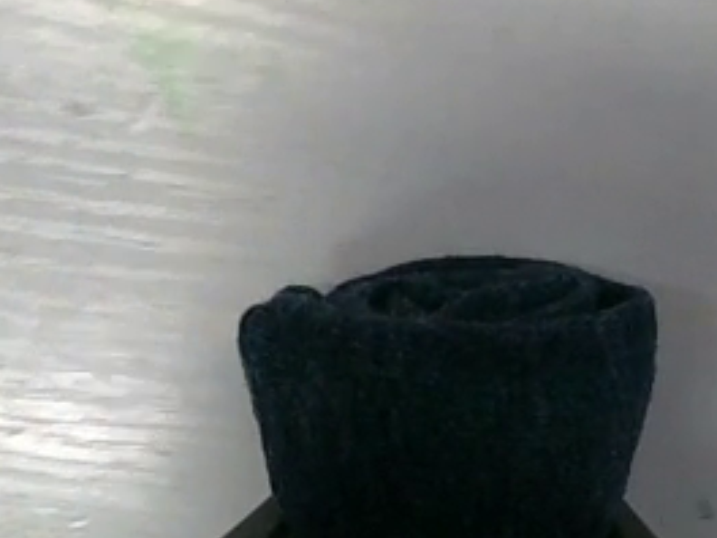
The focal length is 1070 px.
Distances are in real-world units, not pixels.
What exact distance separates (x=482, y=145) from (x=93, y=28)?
2.05 inches

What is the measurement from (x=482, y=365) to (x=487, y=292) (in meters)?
0.02

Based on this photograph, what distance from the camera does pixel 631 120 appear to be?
5.71 inches

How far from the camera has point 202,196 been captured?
147mm

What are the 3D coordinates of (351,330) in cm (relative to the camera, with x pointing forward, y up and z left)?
(10.4, -0.6, 0.0)

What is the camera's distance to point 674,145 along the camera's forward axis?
145mm

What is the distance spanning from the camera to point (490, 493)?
104mm

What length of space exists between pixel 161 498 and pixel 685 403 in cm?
7.7

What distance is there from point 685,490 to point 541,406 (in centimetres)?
6.1

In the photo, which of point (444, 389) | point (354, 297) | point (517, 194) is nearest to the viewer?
point (444, 389)

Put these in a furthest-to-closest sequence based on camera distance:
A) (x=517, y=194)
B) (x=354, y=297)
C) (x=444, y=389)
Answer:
(x=517, y=194)
(x=354, y=297)
(x=444, y=389)

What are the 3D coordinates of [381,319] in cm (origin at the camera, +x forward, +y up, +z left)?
(10.5, -0.5, -0.2)

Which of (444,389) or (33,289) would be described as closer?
(444,389)

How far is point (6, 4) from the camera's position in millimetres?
144

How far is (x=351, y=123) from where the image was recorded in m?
0.15

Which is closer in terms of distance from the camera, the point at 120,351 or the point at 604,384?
the point at 604,384

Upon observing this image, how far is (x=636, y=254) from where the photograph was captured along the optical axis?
148mm

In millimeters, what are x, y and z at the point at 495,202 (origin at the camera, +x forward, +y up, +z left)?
(147, 9, -19)

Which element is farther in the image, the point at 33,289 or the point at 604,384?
the point at 33,289

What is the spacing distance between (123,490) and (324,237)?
46 mm

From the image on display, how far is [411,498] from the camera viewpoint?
0.346 feet

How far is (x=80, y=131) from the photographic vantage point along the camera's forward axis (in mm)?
146

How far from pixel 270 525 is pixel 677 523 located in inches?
2.65
